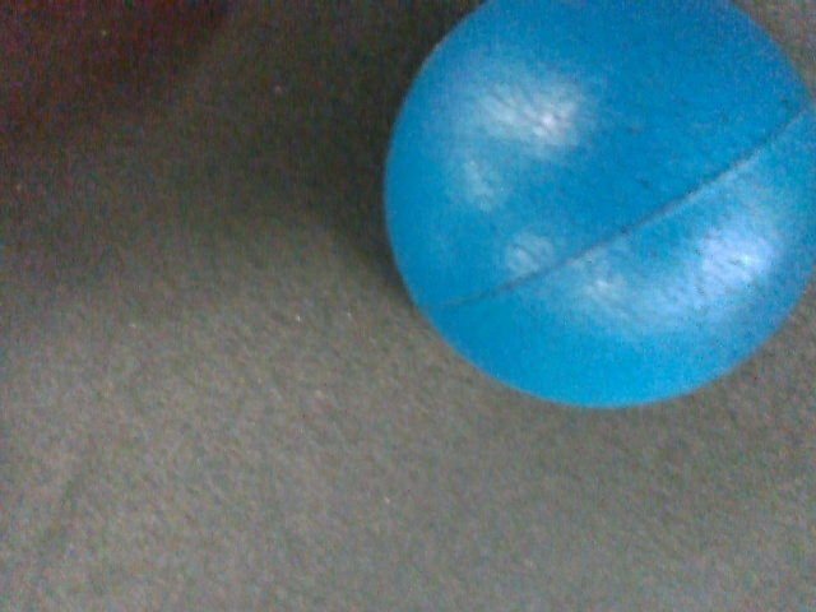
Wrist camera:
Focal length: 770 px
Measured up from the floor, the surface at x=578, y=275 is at 5.9 centimeters.
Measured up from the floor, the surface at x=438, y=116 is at 5.1 centimeters.
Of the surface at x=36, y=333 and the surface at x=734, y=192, the surface at x=36, y=333 is lower.
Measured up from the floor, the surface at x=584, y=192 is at 6.1 centimeters.
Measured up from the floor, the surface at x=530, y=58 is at 5.8 centimeters.
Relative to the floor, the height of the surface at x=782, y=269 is 5.4 centimeters.
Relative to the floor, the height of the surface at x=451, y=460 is 0.0 centimeters.
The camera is 15.0 centimeters above the floor.
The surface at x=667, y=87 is 6.1 centimeters above the floor.
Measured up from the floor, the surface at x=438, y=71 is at 4.8 centimeters.
